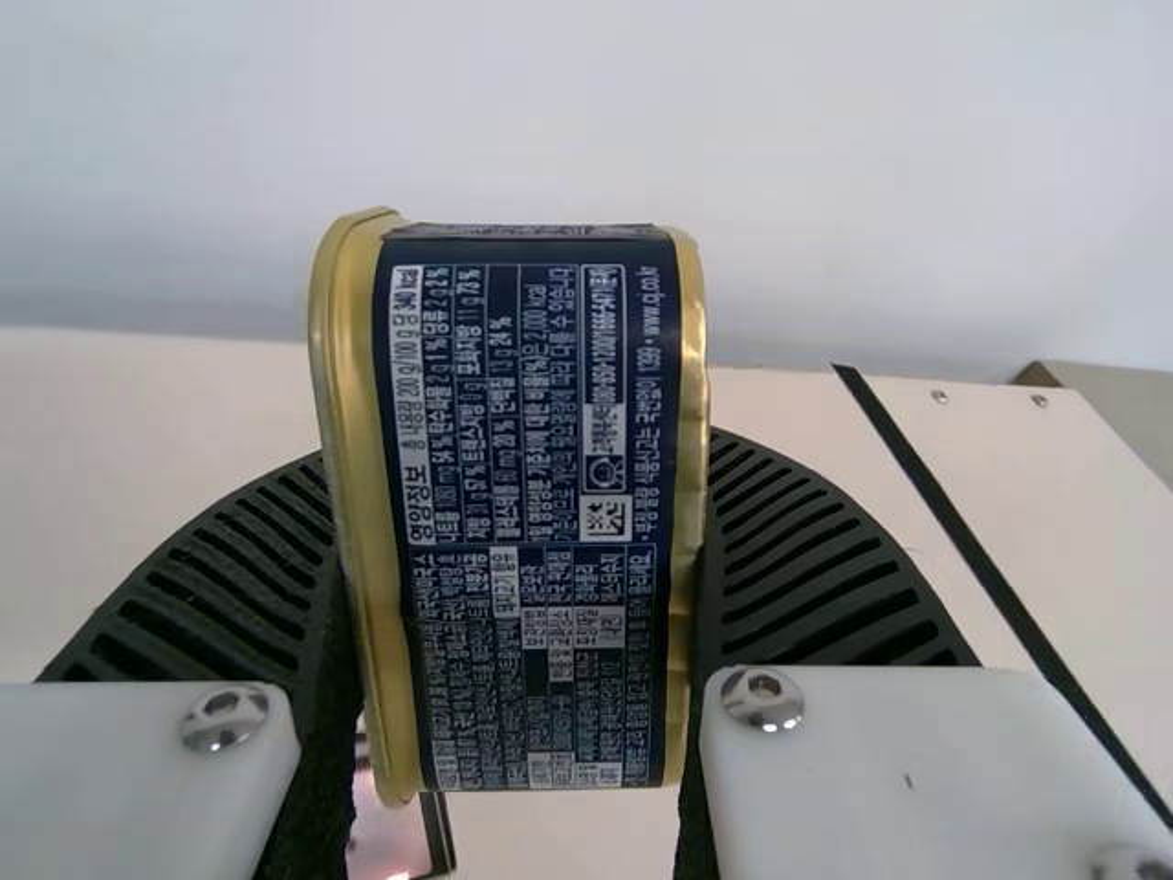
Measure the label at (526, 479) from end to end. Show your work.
Physical size ≈ 8.0 cm
Opposite edges: (526, 228), (526, 787)
Size in pixels = 787 − 228 = 559 px
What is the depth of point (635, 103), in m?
0.38
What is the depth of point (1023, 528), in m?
0.50
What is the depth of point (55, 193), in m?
0.31
